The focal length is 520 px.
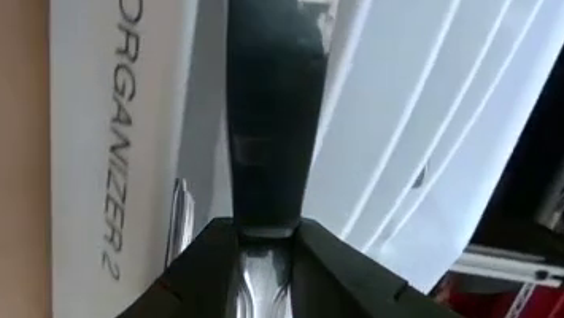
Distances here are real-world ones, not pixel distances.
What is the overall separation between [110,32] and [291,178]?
3.9 centimetres

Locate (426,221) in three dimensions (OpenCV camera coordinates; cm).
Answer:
(9.6, 4.2, 36.9)

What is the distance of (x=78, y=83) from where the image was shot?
90 mm

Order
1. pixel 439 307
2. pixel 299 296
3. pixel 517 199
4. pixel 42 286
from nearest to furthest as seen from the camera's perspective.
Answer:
1. pixel 439 307
2. pixel 299 296
3. pixel 42 286
4. pixel 517 199

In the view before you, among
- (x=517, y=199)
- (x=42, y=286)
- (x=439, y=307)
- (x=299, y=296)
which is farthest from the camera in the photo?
(x=517, y=199)

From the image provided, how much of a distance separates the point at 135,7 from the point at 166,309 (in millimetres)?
44

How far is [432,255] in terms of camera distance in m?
0.35

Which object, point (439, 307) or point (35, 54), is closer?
point (439, 307)

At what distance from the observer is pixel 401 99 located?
0.601ft

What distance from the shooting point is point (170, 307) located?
0.211 feet

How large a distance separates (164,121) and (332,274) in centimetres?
3.5

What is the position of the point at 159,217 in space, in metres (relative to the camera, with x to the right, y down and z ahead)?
(-0.022, 0.010, 0.089)

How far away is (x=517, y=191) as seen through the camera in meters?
0.86

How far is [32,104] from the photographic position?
103mm

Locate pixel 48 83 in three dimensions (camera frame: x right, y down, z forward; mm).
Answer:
(-50, -16, 104)

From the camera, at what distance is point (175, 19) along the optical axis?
7.2 centimetres

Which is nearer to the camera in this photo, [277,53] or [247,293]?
[277,53]

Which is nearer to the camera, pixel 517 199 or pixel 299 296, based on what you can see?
pixel 299 296

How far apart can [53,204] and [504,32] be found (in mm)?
224

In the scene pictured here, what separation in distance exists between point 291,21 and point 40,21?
5.3 centimetres

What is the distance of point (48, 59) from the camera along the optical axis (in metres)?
0.10

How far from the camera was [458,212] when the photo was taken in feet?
1.19

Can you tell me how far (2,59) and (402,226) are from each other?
0.982 feet
